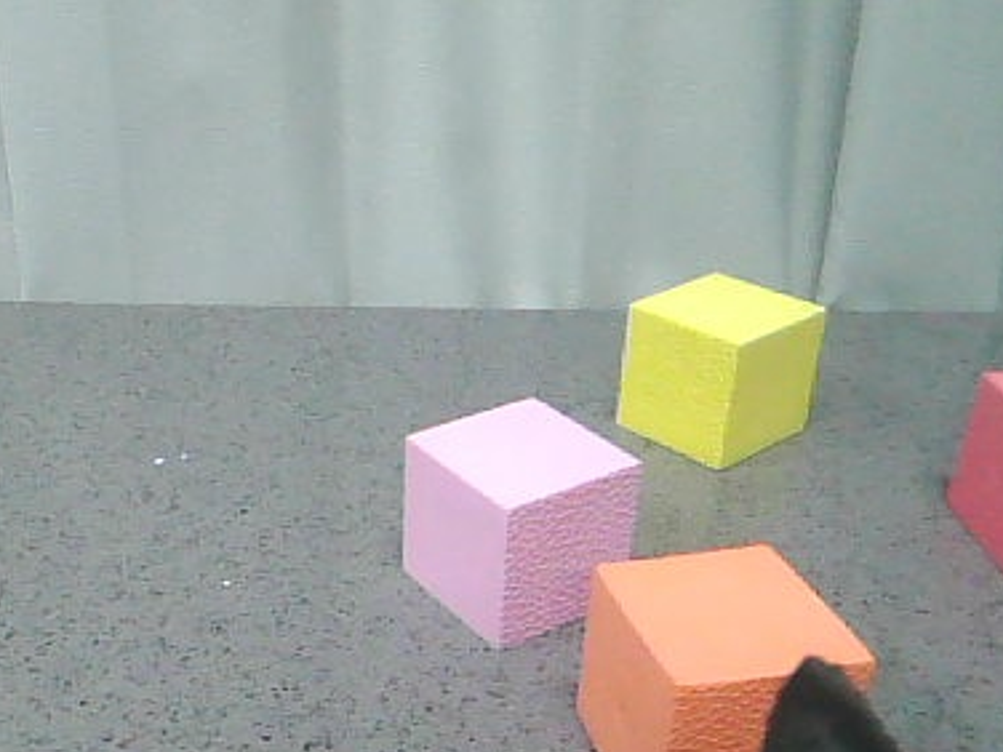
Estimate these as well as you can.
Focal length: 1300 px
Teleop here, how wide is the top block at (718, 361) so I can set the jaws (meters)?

Maybe 0.086 m.

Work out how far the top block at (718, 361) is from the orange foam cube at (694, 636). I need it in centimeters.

Best guess: 21.6 cm.

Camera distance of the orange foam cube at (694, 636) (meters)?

Close to 0.370 m.

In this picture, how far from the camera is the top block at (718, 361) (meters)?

Maybe 0.552 m.

